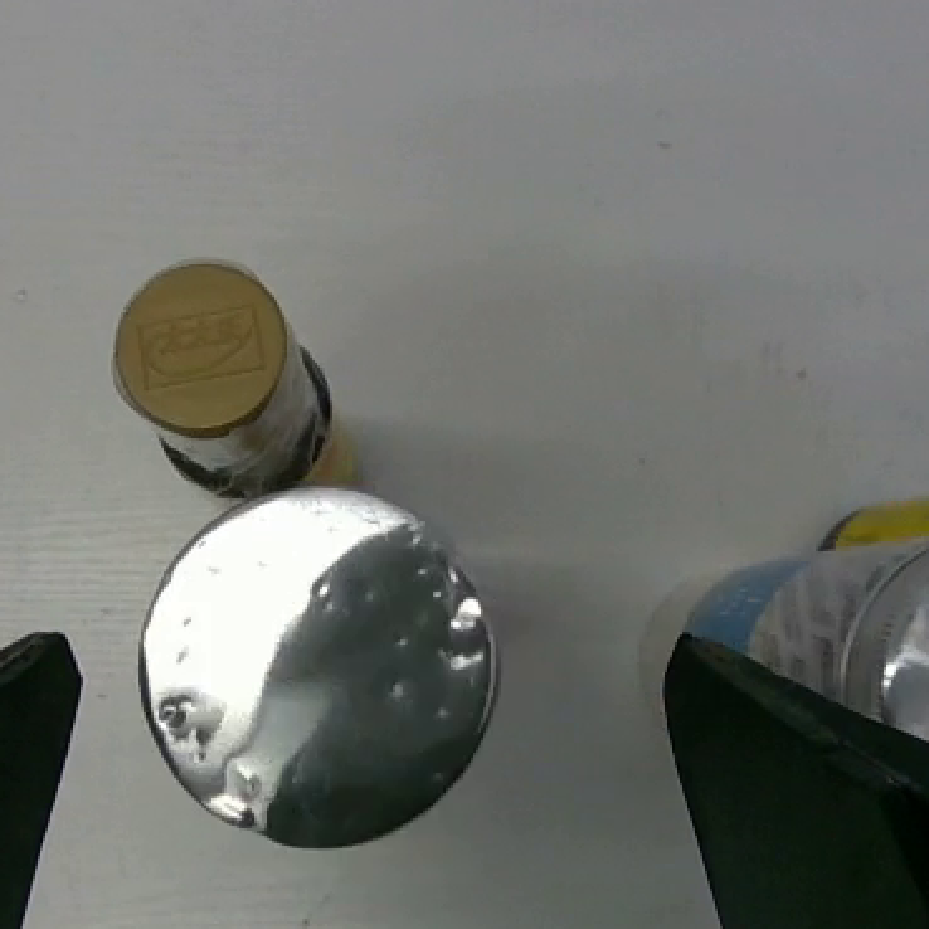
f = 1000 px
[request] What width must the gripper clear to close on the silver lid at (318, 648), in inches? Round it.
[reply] Around 2 inches
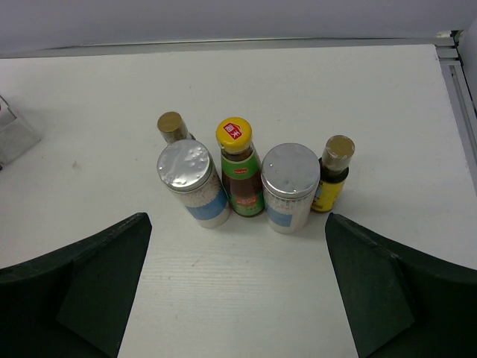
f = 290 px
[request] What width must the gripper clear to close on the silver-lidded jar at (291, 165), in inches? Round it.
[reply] Around 2 inches
